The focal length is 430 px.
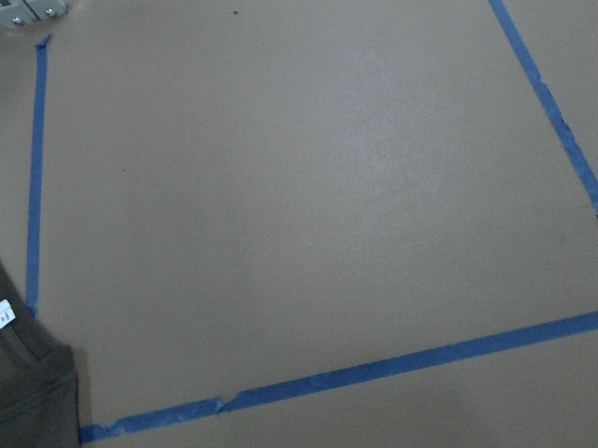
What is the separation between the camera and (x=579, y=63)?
0.327 metres

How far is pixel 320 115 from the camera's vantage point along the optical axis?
0.340 metres

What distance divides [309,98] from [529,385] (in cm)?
25.1

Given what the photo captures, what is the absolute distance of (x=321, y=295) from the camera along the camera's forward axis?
0.939ft

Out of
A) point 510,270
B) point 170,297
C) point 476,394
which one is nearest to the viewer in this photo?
point 476,394

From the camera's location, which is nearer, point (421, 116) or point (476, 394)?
point (476, 394)

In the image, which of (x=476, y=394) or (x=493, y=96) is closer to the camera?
(x=476, y=394)

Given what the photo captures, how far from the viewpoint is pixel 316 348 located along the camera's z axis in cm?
27.4

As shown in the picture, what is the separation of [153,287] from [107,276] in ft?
0.121

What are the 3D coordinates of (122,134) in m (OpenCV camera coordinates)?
(-0.147, -0.073, 0.358)

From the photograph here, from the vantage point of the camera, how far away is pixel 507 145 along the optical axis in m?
0.309

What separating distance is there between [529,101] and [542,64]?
0.036 meters

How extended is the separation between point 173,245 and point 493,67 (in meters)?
0.280

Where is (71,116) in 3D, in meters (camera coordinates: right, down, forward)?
(-0.197, -0.092, 0.373)

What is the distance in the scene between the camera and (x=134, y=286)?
30.5cm

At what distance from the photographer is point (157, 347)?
0.286m

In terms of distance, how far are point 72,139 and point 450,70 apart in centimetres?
31.5

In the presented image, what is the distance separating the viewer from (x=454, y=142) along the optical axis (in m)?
0.316

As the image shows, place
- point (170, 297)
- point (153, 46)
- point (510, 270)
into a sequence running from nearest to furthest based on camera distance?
point (510, 270) < point (170, 297) < point (153, 46)

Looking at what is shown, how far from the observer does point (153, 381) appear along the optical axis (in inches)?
10.95

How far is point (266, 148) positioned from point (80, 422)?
22.5cm

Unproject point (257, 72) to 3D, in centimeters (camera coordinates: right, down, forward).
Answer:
(-3.6, -12.7, 36.5)

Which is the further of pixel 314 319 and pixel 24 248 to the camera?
pixel 24 248
